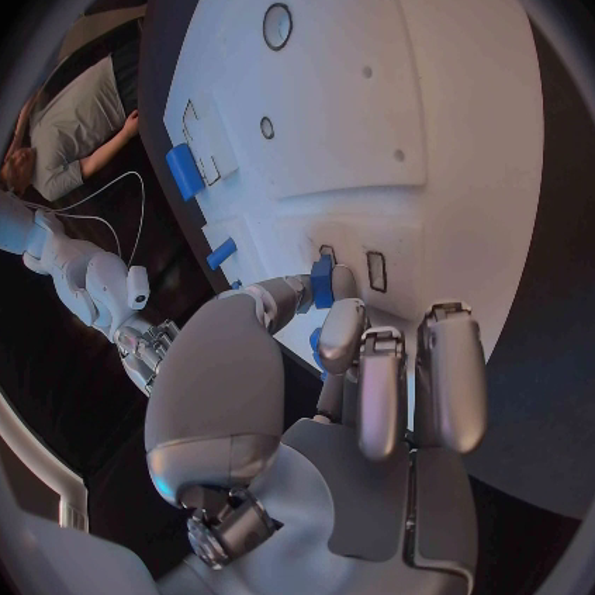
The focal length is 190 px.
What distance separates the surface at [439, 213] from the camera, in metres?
0.071 metres.

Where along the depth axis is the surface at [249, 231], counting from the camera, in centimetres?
20.9 centimetres.

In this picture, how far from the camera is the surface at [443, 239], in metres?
0.075 metres.

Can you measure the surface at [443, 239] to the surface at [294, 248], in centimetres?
11.5 centimetres.

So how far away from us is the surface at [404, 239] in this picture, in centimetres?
8.7 centimetres.

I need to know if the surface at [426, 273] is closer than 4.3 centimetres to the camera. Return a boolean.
False

